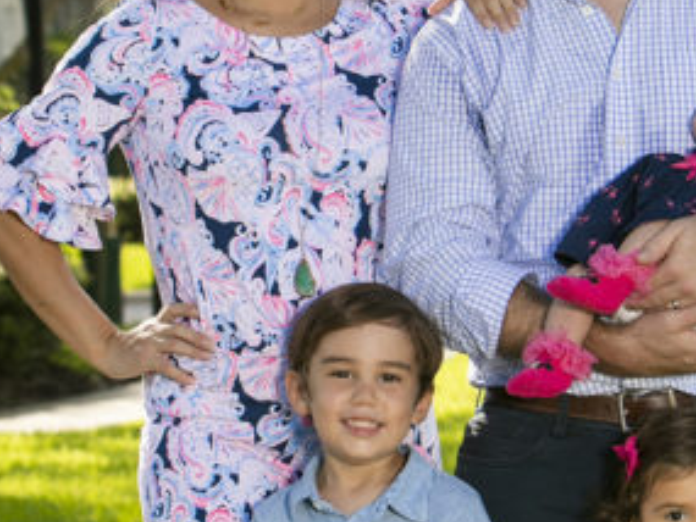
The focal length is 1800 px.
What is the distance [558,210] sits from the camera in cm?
321

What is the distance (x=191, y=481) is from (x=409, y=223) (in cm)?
66

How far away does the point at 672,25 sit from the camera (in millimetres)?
3214

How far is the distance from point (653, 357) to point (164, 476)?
0.98m

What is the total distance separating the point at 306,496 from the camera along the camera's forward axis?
10.6ft

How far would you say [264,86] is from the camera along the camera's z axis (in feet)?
11.2

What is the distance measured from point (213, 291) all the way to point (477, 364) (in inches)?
20.4

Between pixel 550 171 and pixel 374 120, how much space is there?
399mm

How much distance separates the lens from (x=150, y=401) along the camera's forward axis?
3522 millimetres

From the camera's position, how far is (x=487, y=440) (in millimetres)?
3305

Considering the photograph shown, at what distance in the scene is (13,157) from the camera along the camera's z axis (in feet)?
11.3

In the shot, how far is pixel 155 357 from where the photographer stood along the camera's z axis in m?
3.43

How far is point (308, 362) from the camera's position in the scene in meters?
3.22

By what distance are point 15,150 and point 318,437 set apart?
0.79m

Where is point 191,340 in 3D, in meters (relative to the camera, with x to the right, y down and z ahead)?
(-0.29, 0.15, 3.40)

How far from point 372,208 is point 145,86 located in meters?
0.49

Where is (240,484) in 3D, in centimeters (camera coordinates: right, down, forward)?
(-20, 42, 339)

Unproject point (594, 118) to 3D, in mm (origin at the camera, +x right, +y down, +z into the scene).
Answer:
(442, -256, 3209)
